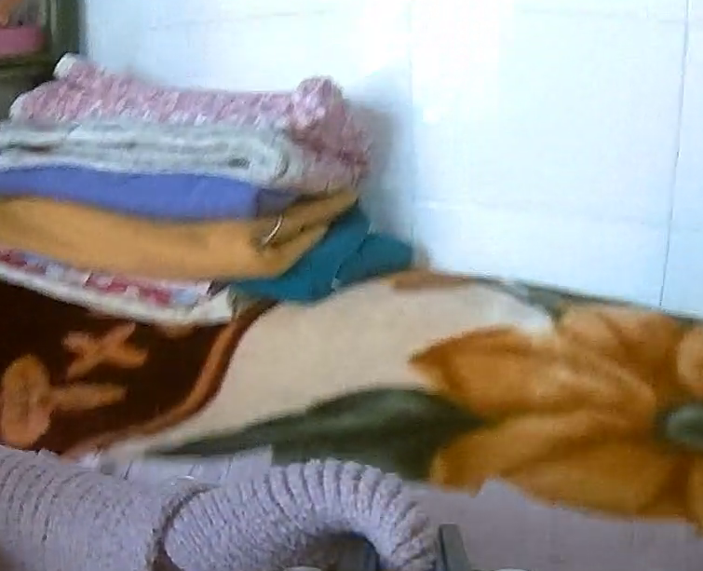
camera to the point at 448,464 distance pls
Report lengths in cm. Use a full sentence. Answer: The distance between the lens and the point at 448,464 is 51.6 centimetres.
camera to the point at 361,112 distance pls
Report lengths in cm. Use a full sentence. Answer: The distance between the lens and the point at 361,112 is 89.6 centimetres.
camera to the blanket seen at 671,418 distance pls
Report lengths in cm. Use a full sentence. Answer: The distance between the lens and the blanket seen at 671,418 is 54.0 centimetres.
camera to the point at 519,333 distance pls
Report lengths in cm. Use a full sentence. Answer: The distance between the lens and the point at 519,333 is 67.9 centimetres.
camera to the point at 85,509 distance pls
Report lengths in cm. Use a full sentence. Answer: The distance between the lens and the point at 85,509 is 15.0 centimetres.
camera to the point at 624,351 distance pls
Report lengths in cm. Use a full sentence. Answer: The distance between the lens and the point at 624,351 is 62.7 centimetres.
